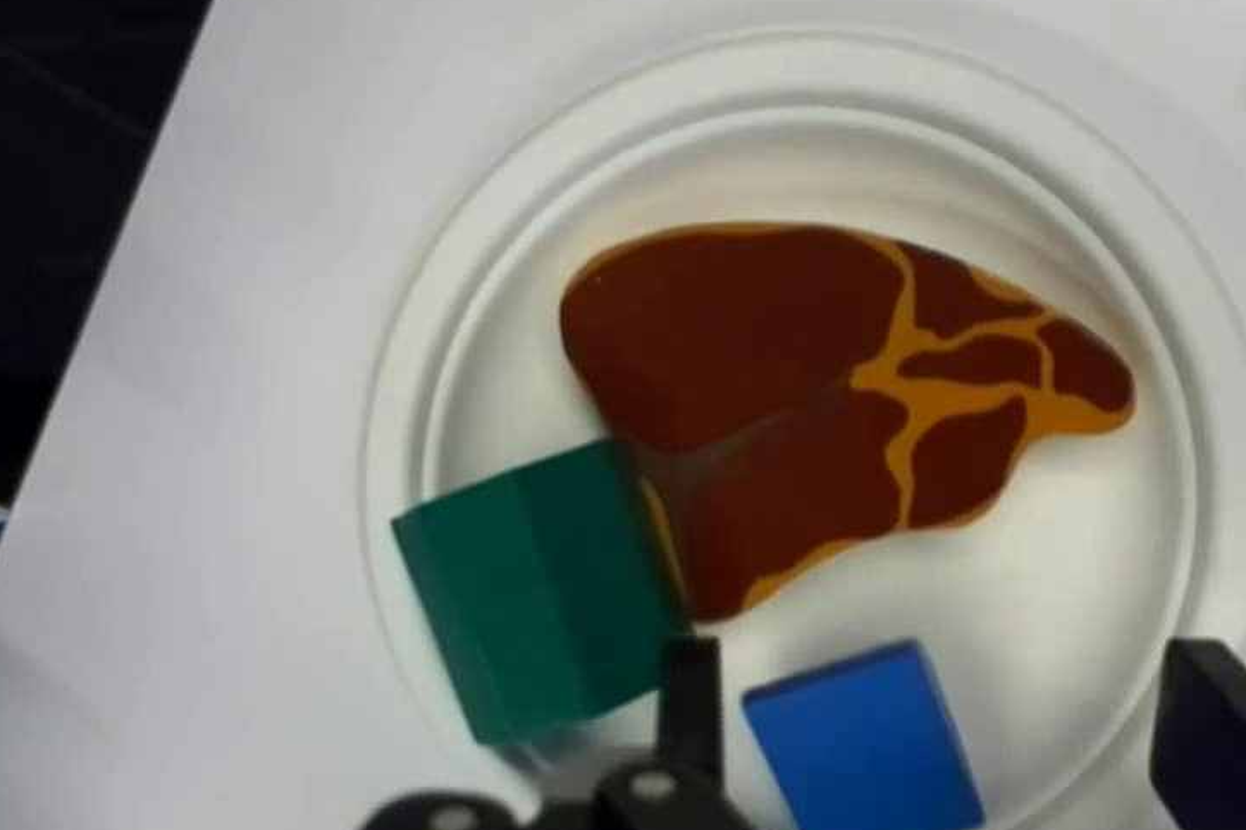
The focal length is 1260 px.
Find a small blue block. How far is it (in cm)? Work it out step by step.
Position in the image: (854, 727)
Edge pixels: (781, 788), (952, 725)
Span in pixels = sqrt((952 - 781)^2 + (788 - 725)^2) = 182 px
Physical span: about 2.4 cm
Depth = focal length * physical span / span in pixels = 1260 * 2.4 / 182 = 16.6 cm
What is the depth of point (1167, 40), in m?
0.200
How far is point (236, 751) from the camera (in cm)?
24.5
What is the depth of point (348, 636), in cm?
23.8
